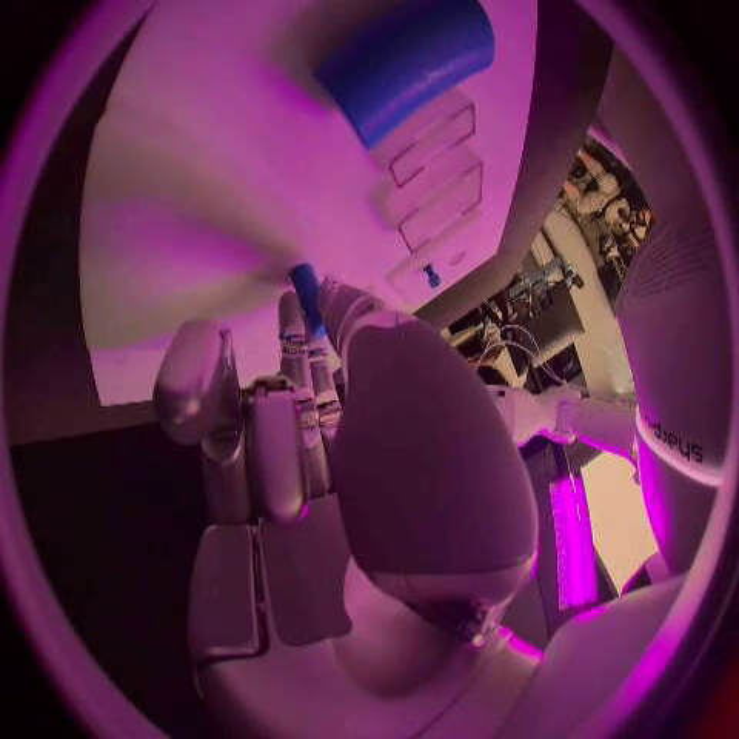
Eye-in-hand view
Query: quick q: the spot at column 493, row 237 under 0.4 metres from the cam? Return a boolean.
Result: true
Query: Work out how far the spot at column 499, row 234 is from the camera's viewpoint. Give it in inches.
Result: 9.3 inches or so.
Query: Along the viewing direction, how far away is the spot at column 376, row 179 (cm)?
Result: Roughly 10.2 centimetres.
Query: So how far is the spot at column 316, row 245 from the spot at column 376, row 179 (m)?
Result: Best guess: 0.051 metres.
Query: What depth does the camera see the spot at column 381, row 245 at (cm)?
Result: About 15.8 centimetres from the camera.
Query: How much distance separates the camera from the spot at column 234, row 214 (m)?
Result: Somewhere near 0.078 metres.
